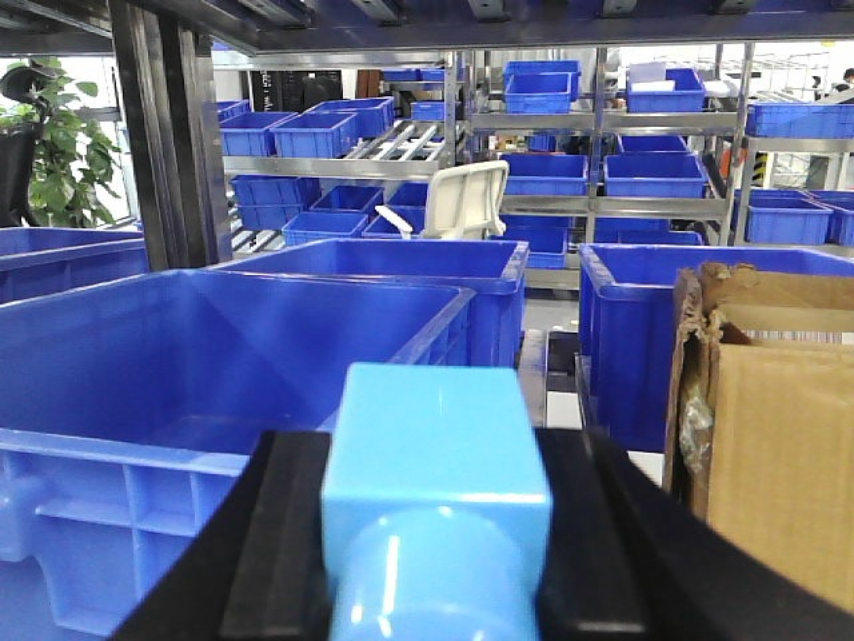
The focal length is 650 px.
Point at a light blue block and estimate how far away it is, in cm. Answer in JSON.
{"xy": [437, 497], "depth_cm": 8.7}
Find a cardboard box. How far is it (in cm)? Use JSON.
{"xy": [761, 417], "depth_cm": 30.7}
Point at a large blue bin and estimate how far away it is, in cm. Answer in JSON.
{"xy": [150, 381], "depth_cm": 63.8}
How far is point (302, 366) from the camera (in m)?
0.675
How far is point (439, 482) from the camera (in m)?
0.089
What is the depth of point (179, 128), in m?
0.885
